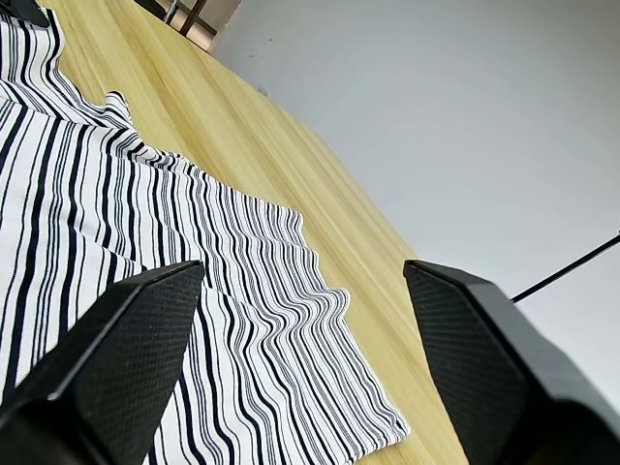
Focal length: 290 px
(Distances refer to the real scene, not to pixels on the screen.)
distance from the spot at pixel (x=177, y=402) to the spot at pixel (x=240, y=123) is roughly 0.48 m
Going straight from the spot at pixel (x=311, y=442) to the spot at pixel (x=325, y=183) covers 0.53 m.
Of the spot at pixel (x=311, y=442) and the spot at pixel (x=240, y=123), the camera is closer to the spot at pixel (x=311, y=442).
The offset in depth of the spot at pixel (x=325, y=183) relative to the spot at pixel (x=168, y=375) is 0.57 m.
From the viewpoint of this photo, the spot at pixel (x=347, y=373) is 0.26 m away.
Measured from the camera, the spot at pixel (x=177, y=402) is 0.15 m away.
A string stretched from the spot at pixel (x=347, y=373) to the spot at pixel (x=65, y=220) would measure 0.24 m.
